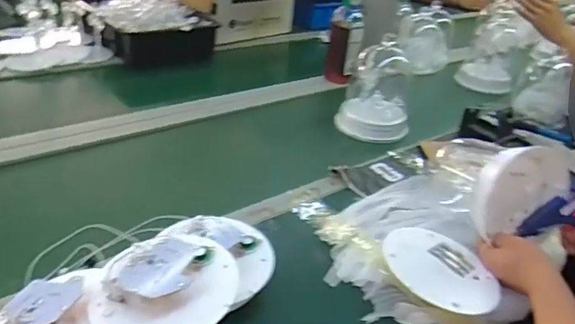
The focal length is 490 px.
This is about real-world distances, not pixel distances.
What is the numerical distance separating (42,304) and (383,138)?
2.361 feet

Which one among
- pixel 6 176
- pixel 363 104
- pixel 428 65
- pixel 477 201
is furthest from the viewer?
pixel 428 65

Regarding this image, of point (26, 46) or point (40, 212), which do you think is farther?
point (26, 46)

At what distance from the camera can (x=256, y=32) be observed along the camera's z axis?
1.43 metres

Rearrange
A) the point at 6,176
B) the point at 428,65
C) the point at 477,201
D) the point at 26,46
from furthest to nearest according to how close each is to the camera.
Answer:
the point at 428,65, the point at 26,46, the point at 6,176, the point at 477,201

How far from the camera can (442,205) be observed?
0.77 metres

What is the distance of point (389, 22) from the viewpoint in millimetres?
1216

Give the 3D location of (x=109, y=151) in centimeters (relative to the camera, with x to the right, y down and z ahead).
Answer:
(-39.1, -2.4, 108.4)

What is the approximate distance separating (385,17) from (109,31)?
0.68 metres

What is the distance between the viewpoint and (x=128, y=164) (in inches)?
44.52

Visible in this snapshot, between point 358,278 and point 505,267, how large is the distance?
18.5 centimetres

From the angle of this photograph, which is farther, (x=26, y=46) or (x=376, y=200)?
(x=26, y=46)

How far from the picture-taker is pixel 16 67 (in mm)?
1124

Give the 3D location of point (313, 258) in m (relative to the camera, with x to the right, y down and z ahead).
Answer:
(0.036, 0.130, 0.665)

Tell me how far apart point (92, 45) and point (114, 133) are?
13.40 inches

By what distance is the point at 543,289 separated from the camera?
55.3cm

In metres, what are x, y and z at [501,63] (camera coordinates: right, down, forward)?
(0.582, -0.267, 1.321)

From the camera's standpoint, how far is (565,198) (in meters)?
0.66

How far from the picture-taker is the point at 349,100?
1.02 metres

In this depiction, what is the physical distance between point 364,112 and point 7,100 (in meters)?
0.80

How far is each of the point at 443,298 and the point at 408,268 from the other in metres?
0.05

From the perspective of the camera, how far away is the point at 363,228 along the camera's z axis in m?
0.72

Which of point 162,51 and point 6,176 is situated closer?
point 6,176
